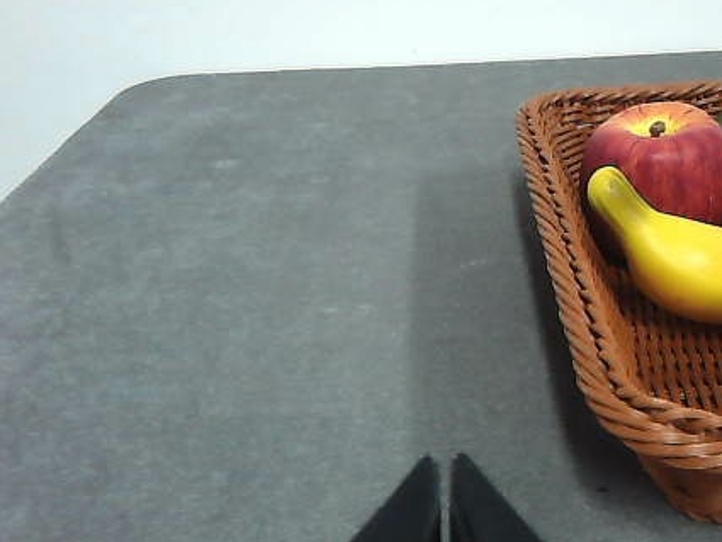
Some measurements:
the depth at the red apple at pixel (658,158)? Reply in plain English.
Answer:
32.2 centimeters.
What is the distance between the camera and the surface at (182,133)? Reply in plain English.
Answer:
Looks like 59.9 centimeters.
In terms of depth, which comes first from the camera: the surface at (355,325) or the surface at (12,491)? Reply in plain English.
Answer:
It's the surface at (12,491).
How far is the surface at (403,216) from where the picture was taken? Reply in plain English.
Answer:
Depth: 44.8 centimeters.
I want to know how far the surface at (340,153) is from the camera. Reply in plain English.
Answer:
Somewhere near 53.8 centimeters.
Please tell me the depth of the surface at (277,163) as seen from the camera. Reply in plain English.
Answer:
Roughly 53.2 centimeters.
Need depth of the surface at (342,214) from the camera. Reply in plain English.
Answer:
Depth: 45.7 centimeters.
